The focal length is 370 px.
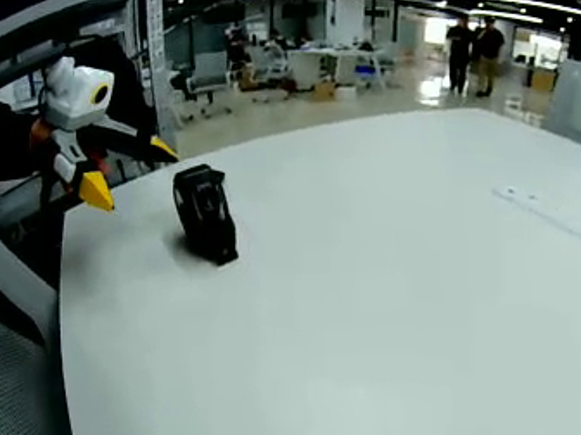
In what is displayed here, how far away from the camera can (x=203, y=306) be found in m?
0.316

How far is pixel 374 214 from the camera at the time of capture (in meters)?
0.418

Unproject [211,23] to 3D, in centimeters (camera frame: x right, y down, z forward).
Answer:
(-131.7, -298.0, 495.9)

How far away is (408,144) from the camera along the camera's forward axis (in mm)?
634

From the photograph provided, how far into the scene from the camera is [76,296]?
0.361m

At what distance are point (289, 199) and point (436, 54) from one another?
591.0 cm

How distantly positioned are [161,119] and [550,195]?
109.4 centimetres

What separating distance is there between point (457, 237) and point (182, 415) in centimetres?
31.9

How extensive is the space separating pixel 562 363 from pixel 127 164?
1.270 metres

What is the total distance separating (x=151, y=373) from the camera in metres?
0.256

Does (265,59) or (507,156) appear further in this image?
(265,59)

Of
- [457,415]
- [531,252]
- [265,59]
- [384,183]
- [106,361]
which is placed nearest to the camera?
[457,415]

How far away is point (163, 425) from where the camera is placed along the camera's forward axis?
0.702 ft

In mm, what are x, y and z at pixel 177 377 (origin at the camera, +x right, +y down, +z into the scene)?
(-91, 114, 250)

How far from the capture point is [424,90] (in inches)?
182.93

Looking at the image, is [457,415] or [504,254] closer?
[457,415]

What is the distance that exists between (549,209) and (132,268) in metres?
0.535

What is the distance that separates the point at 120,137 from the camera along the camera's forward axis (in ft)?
1.340

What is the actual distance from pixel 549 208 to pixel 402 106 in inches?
147.08

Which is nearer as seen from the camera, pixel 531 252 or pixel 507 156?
pixel 531 252

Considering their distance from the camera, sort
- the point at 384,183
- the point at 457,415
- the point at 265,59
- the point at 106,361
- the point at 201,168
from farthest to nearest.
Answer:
the point at 265,59 > the point at 384,183 > the point at 201,168 > the point at 106,361 > the point at 457,415

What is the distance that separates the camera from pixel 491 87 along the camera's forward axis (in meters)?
4.578

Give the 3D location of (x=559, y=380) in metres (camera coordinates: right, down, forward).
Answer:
(0.196, 0.114, 0.196)
